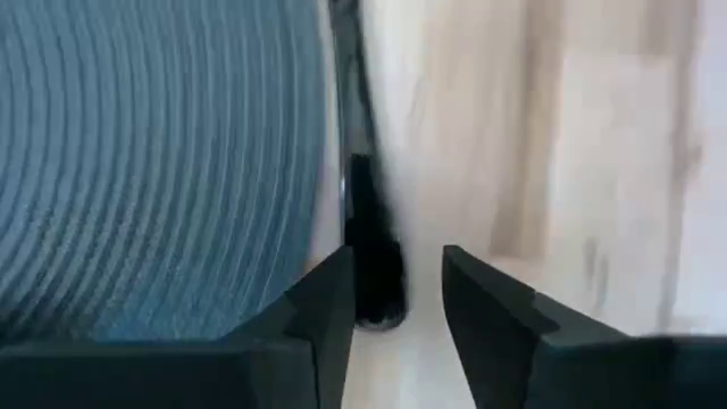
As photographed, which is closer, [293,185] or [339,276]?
[339,276]

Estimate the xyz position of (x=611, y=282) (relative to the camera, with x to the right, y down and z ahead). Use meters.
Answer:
(0.084, 0.026, 0.122)

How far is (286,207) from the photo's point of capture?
118 mm

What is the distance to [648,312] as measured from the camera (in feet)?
0.40

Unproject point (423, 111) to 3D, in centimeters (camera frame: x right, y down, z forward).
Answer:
(2.0, -3.0, 11.9)

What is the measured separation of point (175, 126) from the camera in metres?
0.12

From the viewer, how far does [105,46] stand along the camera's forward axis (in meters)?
0.12

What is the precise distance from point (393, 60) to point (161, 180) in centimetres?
8.3

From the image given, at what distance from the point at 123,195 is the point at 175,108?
3.2cm

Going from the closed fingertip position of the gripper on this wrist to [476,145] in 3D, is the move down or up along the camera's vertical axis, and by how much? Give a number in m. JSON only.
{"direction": "up", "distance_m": 0.038}

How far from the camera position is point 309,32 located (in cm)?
11.7

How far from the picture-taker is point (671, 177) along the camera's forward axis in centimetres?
12.2

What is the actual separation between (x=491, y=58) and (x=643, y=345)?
0.338 feet

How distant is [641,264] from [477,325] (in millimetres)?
83

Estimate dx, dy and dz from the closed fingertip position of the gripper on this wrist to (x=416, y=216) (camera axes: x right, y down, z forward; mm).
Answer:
(7, -15, 10)

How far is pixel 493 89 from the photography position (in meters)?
0.12

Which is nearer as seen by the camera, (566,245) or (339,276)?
(339,276)

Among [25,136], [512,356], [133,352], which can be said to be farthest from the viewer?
[25,136]

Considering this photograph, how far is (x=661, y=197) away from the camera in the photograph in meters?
0.12

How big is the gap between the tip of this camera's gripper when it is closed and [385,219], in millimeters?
17

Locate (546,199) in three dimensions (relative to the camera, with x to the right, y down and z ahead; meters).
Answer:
(0.061, -0.002, 0.121)

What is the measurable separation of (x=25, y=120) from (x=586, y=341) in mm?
158

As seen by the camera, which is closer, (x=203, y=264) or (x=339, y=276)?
(x=339, y=276)

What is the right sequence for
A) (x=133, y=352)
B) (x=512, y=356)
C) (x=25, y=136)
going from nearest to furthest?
(x=133, y=352) < (x=512, y=356) < (x=25, y=136)

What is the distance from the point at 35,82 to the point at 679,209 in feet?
0.70

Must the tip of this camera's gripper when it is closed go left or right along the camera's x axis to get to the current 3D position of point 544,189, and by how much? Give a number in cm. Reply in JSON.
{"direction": "right", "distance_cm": 5.0}

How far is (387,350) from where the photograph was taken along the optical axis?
0.390 ft
